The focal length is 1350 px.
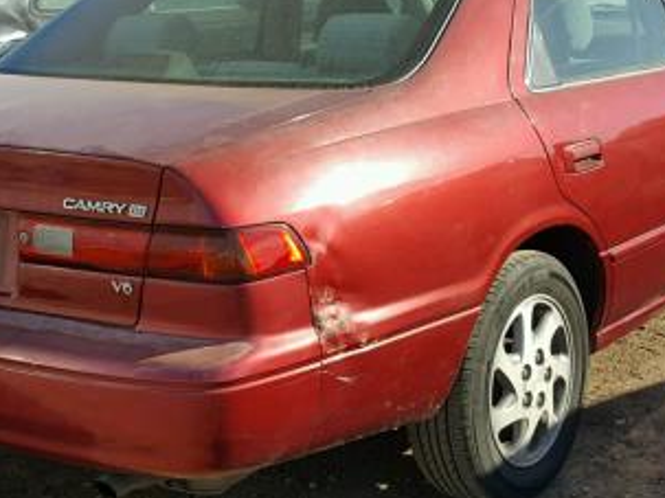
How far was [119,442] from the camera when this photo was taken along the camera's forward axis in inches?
113

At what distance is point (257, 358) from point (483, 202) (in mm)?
809

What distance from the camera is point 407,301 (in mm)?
3112

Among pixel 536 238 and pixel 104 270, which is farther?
pixel 536 238

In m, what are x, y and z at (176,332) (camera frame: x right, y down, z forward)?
(-0.33, 0.18, 2.85)

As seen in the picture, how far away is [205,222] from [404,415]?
2.44 feet

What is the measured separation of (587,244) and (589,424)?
2.39 feet

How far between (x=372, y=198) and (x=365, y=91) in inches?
14.7

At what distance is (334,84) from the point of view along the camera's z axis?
134 inches

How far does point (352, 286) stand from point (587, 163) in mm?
1006

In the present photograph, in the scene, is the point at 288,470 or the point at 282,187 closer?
the point at 282,187

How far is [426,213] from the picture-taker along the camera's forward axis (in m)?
3.16

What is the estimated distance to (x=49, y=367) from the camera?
290 cm

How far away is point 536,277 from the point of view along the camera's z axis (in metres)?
3.53

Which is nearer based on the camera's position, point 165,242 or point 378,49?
point 165,242

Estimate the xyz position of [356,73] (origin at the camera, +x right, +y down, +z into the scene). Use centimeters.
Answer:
(6, -45, 344)

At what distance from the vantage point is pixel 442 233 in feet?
10.5

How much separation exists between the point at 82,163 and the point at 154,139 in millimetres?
173

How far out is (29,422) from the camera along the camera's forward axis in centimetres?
296

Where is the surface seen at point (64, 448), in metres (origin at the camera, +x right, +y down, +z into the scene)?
(-0.58, 0.43, 2.95)

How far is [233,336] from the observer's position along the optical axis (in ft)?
9.25
